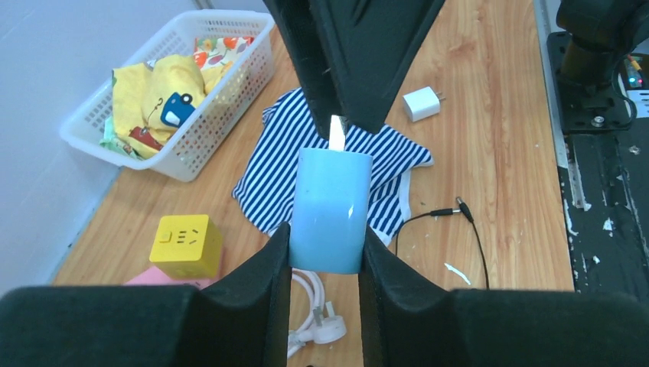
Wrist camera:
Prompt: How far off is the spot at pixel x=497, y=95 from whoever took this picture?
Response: Maybe 482 millimeters.

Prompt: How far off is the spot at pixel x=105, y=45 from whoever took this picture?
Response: Maybe 608 millimeters.

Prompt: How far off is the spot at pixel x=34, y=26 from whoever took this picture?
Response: Maybe 502 millimeters.

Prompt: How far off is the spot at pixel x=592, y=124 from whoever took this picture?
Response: Maybe 408 millimeters.

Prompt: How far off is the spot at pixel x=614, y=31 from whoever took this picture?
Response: Maybe 348 millimeters.

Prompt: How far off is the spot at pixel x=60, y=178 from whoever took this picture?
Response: Maybe 548 millimeters.

